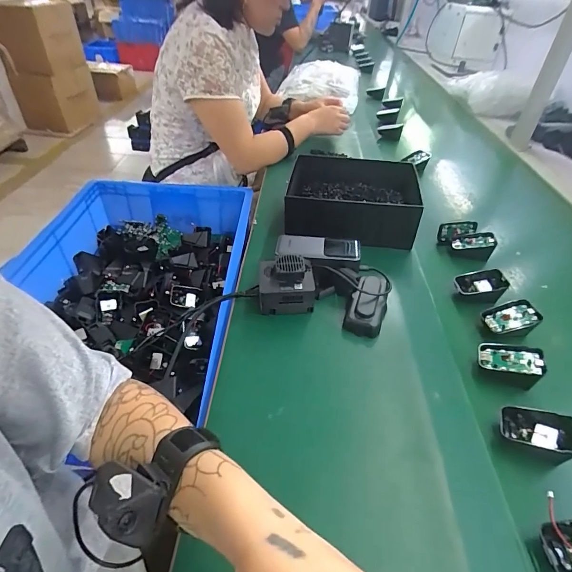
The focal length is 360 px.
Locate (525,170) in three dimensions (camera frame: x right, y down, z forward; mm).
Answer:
(731, -354, 1105)

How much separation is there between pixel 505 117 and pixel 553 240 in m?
0.597

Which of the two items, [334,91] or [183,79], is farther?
[334,91]

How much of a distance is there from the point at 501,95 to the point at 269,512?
5.321ft

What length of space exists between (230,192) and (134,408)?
0.669m

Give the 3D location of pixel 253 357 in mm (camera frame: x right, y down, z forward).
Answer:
(-44, 96, 483)

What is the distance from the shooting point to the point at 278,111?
1.094 meters

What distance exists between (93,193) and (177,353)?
49.0 cm

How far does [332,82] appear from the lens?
1216mm

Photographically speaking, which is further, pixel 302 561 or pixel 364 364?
pixel 364 364

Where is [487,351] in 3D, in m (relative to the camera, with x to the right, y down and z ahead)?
(0.258, 0.084, 0.463)

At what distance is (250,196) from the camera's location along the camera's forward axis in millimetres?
875

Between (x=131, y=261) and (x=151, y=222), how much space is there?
0.511 ft

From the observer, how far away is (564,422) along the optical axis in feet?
1.229

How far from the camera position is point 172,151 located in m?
0.949

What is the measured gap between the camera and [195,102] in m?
0.821

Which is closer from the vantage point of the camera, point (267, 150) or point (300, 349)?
point (300, 349)

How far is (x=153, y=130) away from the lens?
3.135ft

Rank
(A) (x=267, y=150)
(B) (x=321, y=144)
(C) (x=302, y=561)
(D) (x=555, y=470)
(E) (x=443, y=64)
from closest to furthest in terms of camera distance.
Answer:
(C) (x=302, y=561)
(D) (x=555, y=470)
(A) (x=267, y=150)
(B) (x=321, y=144)
(E) (x=443, y=64)

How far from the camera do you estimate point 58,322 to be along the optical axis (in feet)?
0.961

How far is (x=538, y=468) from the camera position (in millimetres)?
381

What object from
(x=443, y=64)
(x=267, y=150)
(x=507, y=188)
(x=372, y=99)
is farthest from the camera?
(x=443, y=64)

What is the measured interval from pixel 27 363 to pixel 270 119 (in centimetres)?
108.9
